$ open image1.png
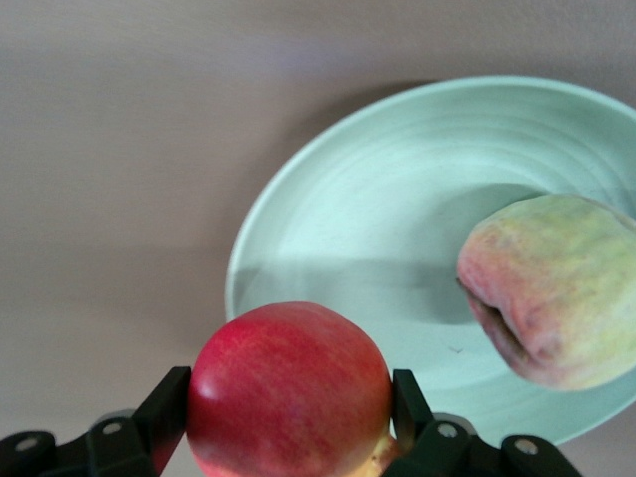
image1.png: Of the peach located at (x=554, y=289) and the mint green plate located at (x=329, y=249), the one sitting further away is the mint green plate.
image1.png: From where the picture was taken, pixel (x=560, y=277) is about 14.0cm away.
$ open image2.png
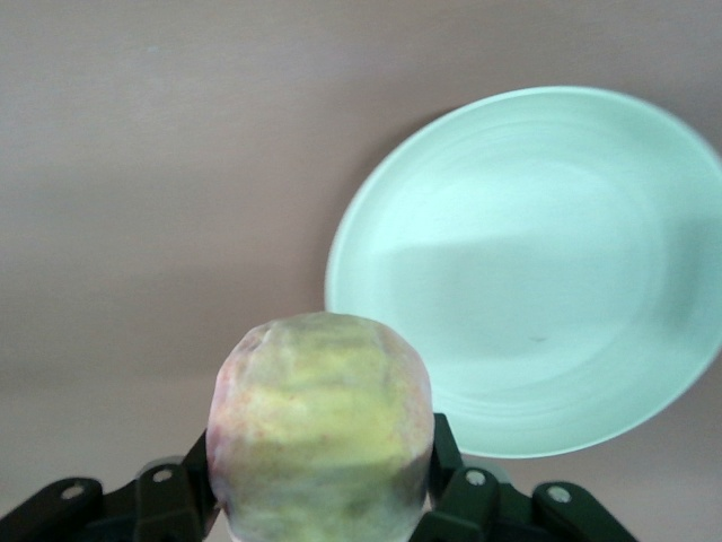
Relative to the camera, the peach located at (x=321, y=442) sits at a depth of 10.8cm.
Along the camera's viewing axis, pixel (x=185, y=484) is 11.0cm out.
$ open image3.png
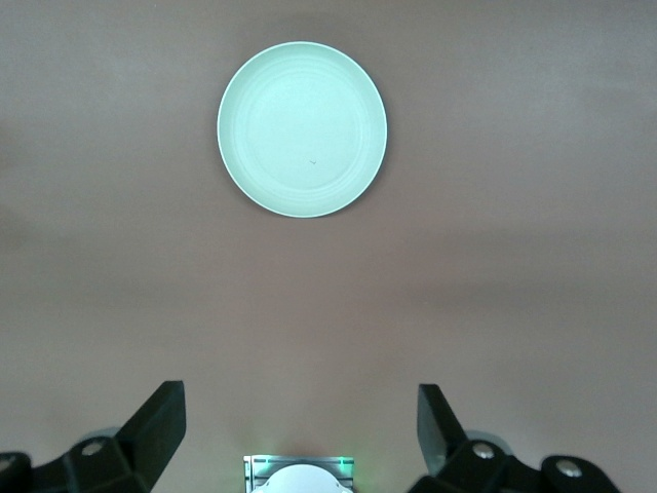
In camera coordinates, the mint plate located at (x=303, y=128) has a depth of 54.8cm.
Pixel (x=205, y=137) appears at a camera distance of 55.1cm.
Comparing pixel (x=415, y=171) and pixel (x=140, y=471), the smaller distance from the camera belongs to pixel (x=140, y=471).
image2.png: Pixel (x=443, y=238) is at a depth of 25.9cm.
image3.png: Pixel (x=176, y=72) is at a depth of 52.9cm.
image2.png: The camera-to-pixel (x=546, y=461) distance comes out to 31.4cm.
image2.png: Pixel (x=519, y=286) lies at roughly 26.7cm from the camera.
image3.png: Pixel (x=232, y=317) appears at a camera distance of 62.1cm.
